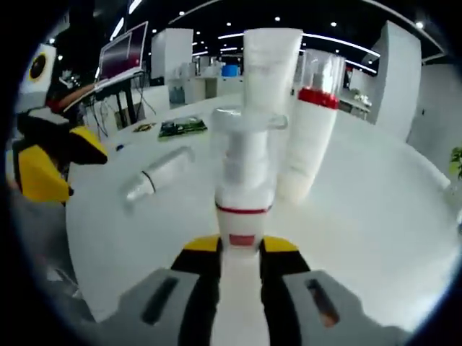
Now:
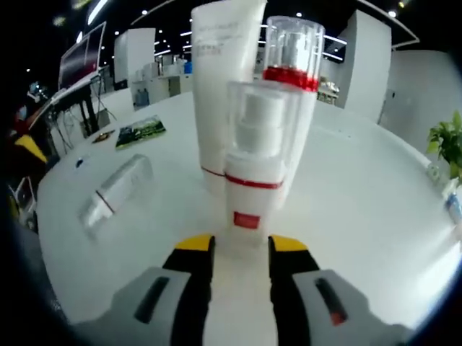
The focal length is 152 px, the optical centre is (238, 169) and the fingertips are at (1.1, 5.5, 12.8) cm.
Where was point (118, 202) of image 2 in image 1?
[161, 182]
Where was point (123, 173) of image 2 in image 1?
[168, 160]
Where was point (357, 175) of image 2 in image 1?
[375, 187]
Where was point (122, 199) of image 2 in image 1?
[165, 181]
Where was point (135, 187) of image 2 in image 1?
[178, 172]
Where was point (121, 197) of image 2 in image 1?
[165, 179]
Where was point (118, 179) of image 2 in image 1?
[164, 163]
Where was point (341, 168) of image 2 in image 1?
[360, 179]
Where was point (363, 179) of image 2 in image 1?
[379, 192]
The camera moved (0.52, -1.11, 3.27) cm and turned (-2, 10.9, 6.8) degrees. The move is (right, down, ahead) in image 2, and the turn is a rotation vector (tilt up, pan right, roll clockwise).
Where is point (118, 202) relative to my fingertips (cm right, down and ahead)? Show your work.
Match in image 1: (161, 182)
Lens distortion: too large to triangulate
Estimated depth ~ 13.2 cm
Right of the camera ~ -14.1 cm
Down from the camera ~ 3.8 cm
Offset = (right, down, depth) - fingertips = (-14.1, 3.8, 13.2) - (1.1, 5.5, 12.8) = (-15.2, -1.7, 0.4) cm
Between the fingers? no
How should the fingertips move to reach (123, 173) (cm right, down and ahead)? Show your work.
Match in image 1: (168, 160)
Lens distortion: too large to triangulate
Estimated depth ~ 14.2 cm
Right of the camera ~ -13.8 cm
Down from the camera ~ 0.4 cm
Offset = (right, down, depth) - fingertips = (-13.8, 0.4, 14.2) - (1.1, 5.5, 12.8) = (-14.9, -5.1, 1.4) cm
Between the fingers? no
